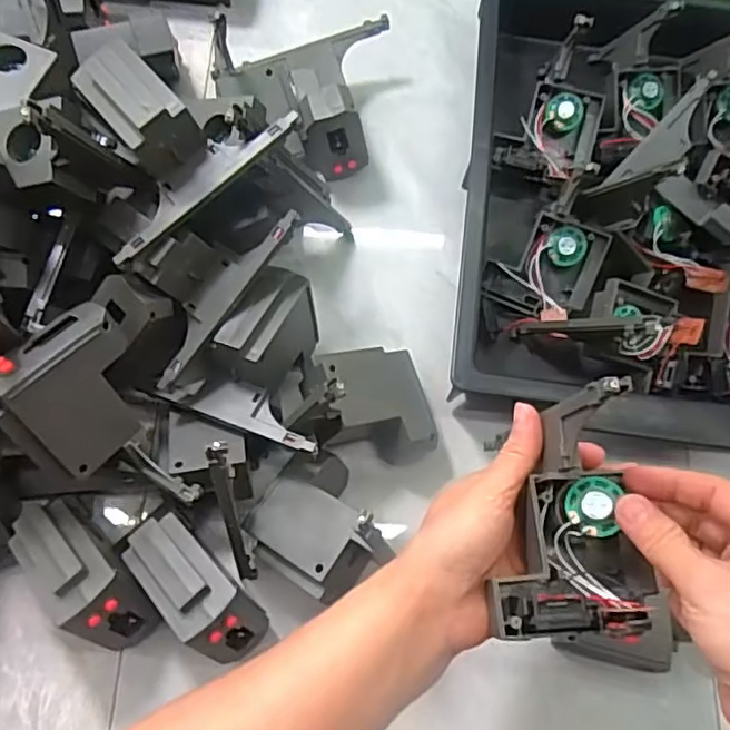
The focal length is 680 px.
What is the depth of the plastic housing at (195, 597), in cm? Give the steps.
Edge pixels: (135, 529), (248, 653)
Physical size ≈ 10.5 cm
Size in the image = √((248 - 135)² + (653 - 529)²) = 168 px
Depth = focal length × physical size / size in the image = 680 × 10.5 / 168 = 42.5 cm
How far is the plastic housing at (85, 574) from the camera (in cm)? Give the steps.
Edge pixels: (25, 502), (125, 648)
Physical size ≈ 11.0 cm
Size in the image = √((125 - 25)² + (648 - 502)²) = 177 px
Depth = focal length × physical size / size in the image = 680 × 11.0 / 177 = 42.3 cm
